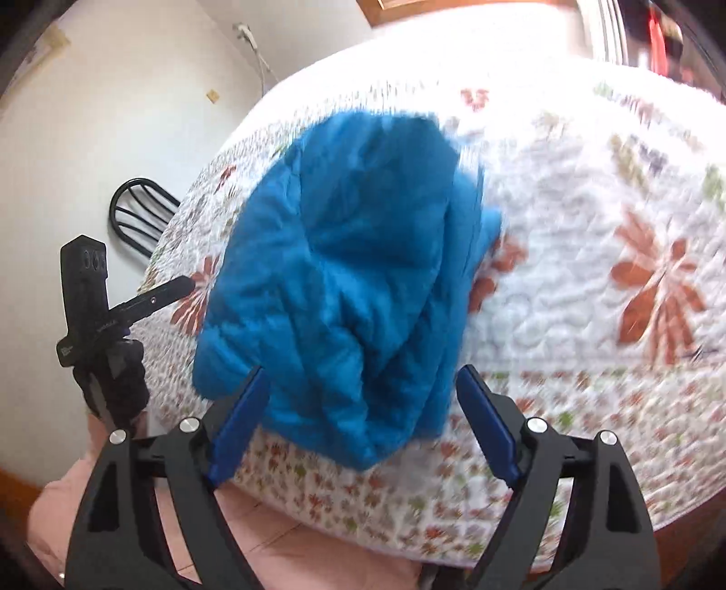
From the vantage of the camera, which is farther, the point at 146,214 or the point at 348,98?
the point at 146,214

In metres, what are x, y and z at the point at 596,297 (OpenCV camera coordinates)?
(0.193, -0.001, 0.170)

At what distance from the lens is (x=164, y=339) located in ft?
1.39

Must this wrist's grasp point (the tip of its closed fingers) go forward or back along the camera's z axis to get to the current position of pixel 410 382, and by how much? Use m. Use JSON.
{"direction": "forward", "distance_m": 0.023}

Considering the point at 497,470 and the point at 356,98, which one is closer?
the point at 497,470

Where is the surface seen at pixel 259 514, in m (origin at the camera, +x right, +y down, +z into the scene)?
(-0.107, 0.224, 0.208)

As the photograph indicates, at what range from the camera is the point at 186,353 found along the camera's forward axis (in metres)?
0.36

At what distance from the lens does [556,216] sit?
212 millimetres

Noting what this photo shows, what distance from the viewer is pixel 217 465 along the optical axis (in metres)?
0.06

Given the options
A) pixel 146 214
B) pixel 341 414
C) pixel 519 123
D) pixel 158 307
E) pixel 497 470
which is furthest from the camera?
pixel 146 214

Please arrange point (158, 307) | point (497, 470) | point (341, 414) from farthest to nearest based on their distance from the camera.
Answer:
point (158, 307), point (341, 414), point (497, 470)

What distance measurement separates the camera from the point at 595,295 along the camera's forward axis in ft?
0.56

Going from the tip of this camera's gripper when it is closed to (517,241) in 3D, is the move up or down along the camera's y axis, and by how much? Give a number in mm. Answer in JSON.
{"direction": "up", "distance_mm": 88}

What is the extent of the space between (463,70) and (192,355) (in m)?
0.73

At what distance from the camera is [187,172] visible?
4.031 feet

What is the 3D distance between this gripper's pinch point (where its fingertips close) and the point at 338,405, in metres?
0.04

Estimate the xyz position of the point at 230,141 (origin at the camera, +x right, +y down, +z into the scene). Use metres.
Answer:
(-0.504, -0.594, 0.849)

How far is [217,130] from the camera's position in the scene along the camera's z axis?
1.36 m

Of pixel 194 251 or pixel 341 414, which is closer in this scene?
pixel 341 414

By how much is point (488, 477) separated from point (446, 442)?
45 mm

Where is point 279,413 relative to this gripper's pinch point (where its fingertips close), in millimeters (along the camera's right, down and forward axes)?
(-55, 38, 34)

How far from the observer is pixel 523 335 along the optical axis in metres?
0.19

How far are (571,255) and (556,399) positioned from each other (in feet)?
0.41

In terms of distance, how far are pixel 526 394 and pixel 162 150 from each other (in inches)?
67.92

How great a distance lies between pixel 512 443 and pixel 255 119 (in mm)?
1155

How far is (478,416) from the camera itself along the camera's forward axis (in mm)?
91

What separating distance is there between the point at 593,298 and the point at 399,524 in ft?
0.79
